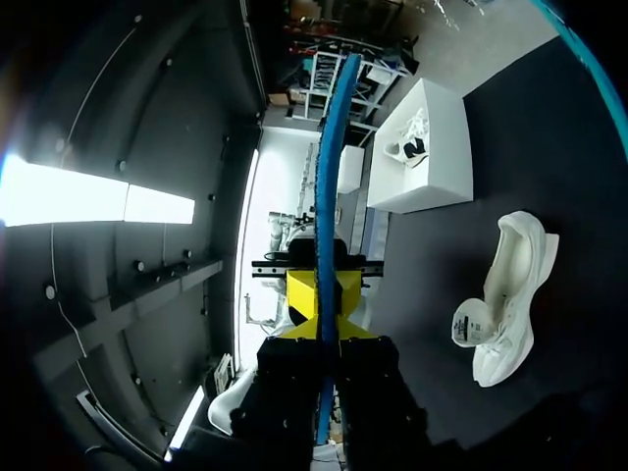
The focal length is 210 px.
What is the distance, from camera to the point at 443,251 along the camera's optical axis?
18.94 inches

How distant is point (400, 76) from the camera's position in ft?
7.84

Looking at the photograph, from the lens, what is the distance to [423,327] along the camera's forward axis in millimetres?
501

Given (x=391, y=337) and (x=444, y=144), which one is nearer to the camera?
(x=444, y=144)

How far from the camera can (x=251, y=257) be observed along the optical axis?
458.6 cm

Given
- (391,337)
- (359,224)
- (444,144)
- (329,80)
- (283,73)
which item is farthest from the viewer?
(329,80)

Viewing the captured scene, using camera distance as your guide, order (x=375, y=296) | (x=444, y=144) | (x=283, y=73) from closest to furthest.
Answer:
(x=444, y=144) → (x=375, y=296) → (x=283, y=73)

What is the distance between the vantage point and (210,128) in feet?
10.63

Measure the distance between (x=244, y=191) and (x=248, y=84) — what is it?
244.8 centimetres

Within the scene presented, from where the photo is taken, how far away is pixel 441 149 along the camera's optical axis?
0.36 m

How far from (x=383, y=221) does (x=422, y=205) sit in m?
0.37

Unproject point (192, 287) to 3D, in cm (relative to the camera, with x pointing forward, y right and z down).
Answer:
(374.2, -299.6, 102.4)

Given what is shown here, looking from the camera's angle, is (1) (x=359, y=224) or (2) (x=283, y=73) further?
(2) (x=283, y=73)

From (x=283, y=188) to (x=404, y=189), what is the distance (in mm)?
4130

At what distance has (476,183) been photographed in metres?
0.37

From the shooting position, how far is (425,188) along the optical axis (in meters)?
0.39

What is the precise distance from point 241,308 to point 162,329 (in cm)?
226.8

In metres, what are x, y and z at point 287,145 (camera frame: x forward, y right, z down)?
(4.451, -0.971, -2.269)

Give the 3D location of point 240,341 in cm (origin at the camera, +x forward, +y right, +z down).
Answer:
(465.8, -234.1, 267.1)

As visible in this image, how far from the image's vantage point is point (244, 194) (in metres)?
4.39

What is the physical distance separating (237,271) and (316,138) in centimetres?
364.6

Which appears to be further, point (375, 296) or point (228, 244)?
point (228, 244)

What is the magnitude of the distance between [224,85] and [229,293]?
4.70 metres
